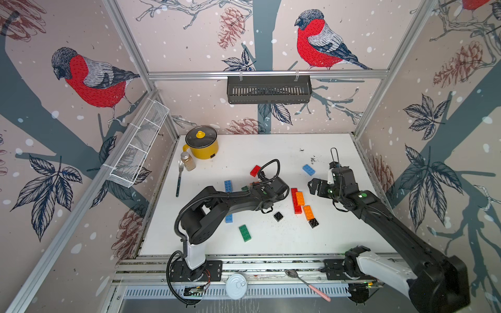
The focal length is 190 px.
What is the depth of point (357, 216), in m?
0.58
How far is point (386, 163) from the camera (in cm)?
97.5
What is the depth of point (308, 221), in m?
0.86
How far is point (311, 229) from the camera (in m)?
0.85
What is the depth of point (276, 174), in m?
0.74
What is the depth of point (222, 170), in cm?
107.0
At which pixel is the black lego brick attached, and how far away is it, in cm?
(313, 222), 85.1 cm
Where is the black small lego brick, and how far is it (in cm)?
(278, 215), 87.0 cm
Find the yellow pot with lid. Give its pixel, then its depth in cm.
(201, 144), 101.7 cm
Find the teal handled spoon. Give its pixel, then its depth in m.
(180, 164), 1.075 m
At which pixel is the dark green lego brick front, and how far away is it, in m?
(246, 236), 0.822 m
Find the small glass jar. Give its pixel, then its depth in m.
(189, 163), 1.016 m
